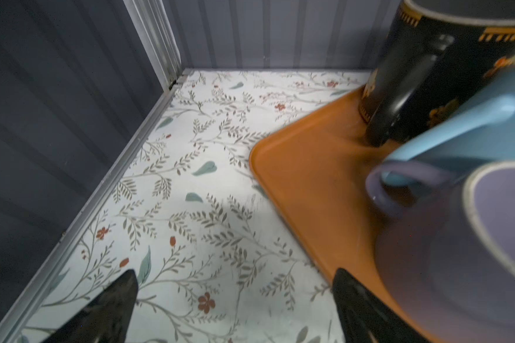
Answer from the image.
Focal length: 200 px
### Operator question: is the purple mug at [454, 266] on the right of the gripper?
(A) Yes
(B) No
(A)

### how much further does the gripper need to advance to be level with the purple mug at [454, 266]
0.4 in

